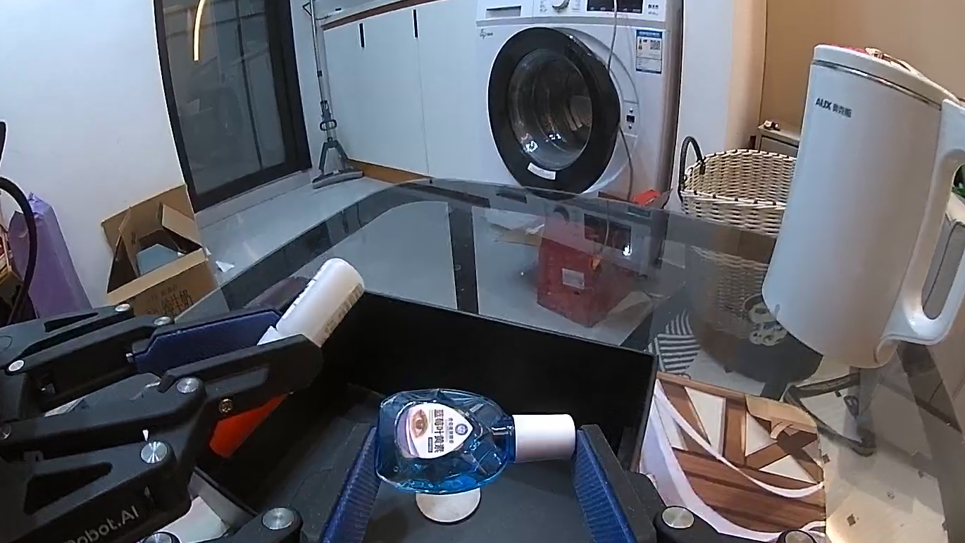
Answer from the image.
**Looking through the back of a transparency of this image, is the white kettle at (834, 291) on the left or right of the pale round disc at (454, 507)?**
left

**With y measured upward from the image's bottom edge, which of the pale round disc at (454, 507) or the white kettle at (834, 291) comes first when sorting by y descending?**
the white kettle

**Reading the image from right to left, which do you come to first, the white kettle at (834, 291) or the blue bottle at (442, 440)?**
the white kettle

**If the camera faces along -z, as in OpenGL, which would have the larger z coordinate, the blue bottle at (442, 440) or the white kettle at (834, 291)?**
the blue bottle

